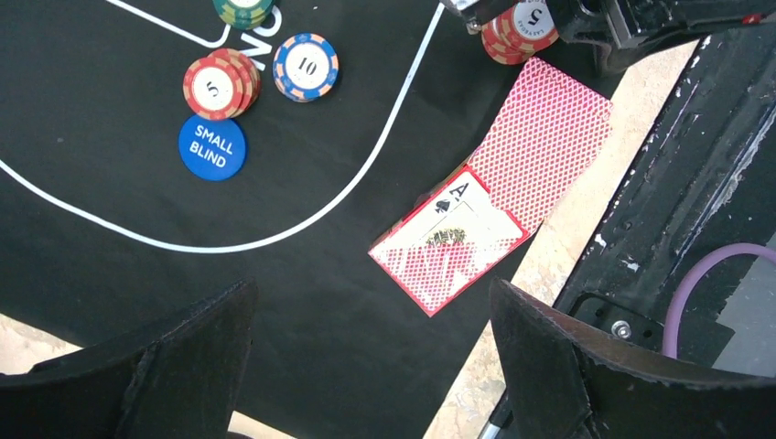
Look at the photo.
Fingertips to the blue small blind button @ column 211, row 146: how far in inches? Roughly is fine. Format: JSON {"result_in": 8}
